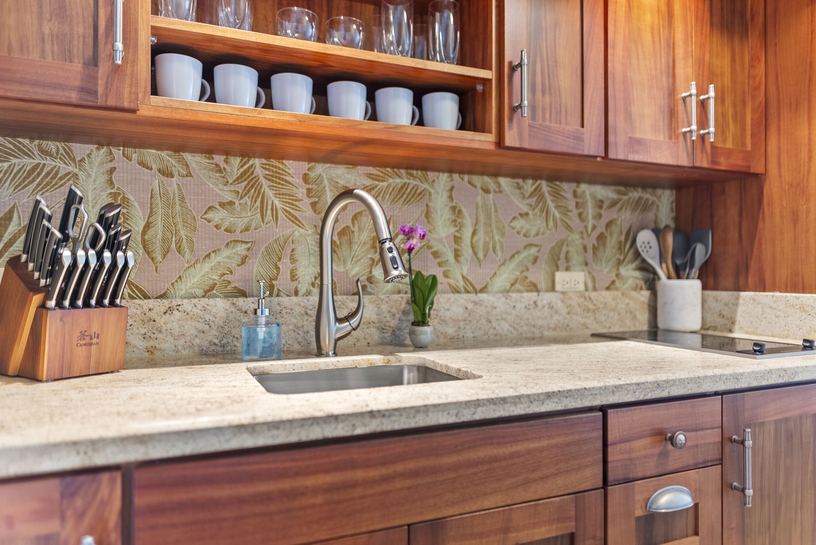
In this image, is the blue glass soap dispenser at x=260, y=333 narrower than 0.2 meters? Yes.
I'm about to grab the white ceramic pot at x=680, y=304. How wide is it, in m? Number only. 0.13
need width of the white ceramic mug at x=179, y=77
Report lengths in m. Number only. 0.13
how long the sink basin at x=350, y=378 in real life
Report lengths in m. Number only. 0.44
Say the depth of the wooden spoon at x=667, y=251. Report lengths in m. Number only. 2.14
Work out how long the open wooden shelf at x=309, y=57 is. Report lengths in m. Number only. 0.74
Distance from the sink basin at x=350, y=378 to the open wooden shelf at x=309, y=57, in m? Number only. 0.71
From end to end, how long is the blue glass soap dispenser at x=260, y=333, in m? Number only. 0.18
